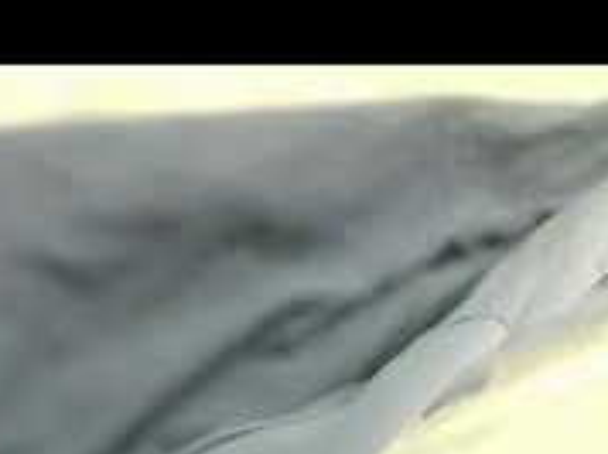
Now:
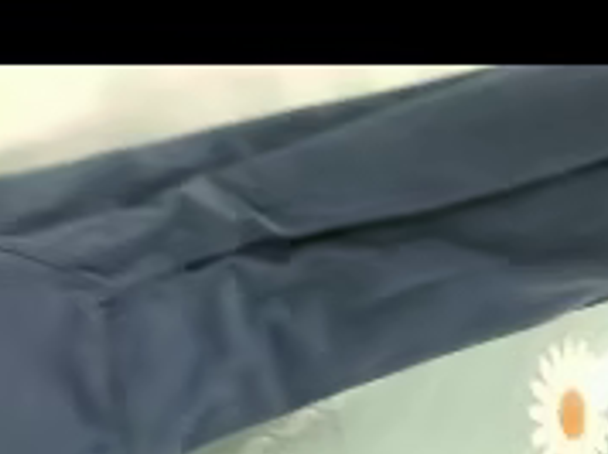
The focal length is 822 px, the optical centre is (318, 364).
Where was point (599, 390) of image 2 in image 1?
out of view
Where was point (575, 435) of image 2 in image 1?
out of view
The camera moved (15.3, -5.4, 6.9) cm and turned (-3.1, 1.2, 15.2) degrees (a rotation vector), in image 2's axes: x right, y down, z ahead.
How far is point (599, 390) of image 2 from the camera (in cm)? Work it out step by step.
Match in image 1: out of view, so can't triangulate
Estimated depth ≈ 64.9 cm
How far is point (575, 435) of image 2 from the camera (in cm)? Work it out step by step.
Match in image 1: out of view, so can't triangulate
Estimated depth ≈ 62.0 cm
